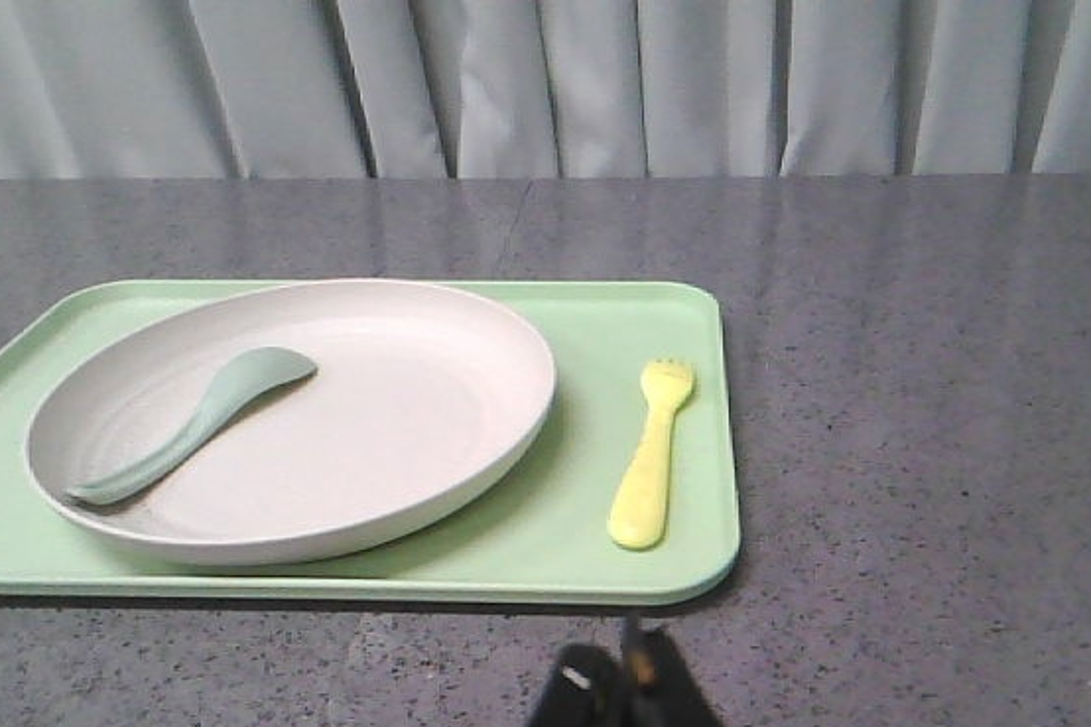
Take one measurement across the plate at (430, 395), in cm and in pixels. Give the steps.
True size ≈ 21.7 cm
Edge pixels: (26, 461), (554, 386)
Size in the image = √((554 − 26)² + (461 − 386)²) = 533 px
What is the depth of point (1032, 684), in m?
0.318
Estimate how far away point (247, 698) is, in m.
0.325
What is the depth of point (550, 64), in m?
0.729
